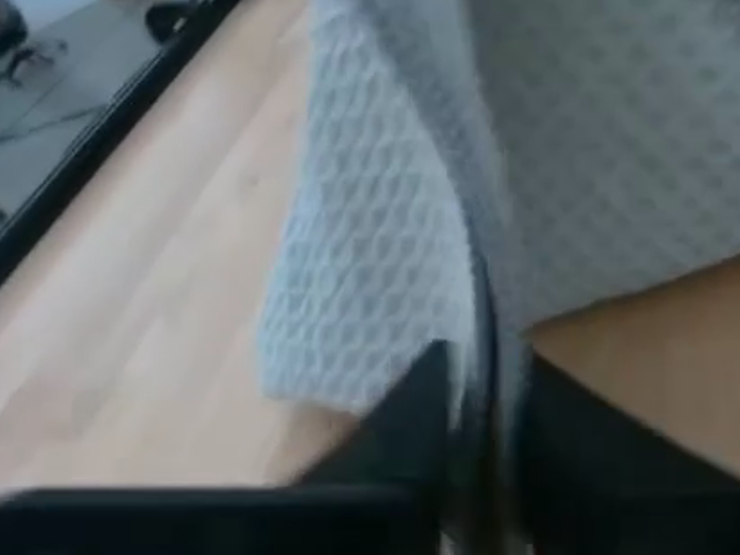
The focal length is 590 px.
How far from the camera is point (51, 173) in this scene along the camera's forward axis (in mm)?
470

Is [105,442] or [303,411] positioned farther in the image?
[105,442]

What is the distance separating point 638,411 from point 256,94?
1.160 feet

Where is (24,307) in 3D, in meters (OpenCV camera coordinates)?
(-0.213, 0.018, 0.380)

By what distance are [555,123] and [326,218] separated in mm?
60

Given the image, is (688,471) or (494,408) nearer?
(688,471)

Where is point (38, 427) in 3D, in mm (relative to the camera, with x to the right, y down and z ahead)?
(-153, 70, 286)

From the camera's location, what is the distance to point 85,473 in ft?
0.808

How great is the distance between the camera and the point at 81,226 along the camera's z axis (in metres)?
0.421

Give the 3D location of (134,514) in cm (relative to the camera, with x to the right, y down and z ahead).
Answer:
(-1.4, 1.4, 3.7)

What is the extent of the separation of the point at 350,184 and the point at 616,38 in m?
0.068

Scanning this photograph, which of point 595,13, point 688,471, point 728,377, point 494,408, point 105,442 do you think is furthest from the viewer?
point 105,442

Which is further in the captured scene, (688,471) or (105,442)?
(105,442)

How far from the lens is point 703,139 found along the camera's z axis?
0.129 m

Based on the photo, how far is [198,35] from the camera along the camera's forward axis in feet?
1.860

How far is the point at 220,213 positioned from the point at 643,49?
0.834 feet

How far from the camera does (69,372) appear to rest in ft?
0.998

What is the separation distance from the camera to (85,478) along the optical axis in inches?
9.63

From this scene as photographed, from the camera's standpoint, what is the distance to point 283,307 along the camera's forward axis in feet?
0.572

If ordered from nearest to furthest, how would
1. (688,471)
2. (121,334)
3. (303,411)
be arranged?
(688,471)
(303,411)
(121,334)

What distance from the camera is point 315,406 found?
20.5 cm

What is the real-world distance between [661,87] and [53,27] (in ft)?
16.618

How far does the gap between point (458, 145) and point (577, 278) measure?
6.4 cm
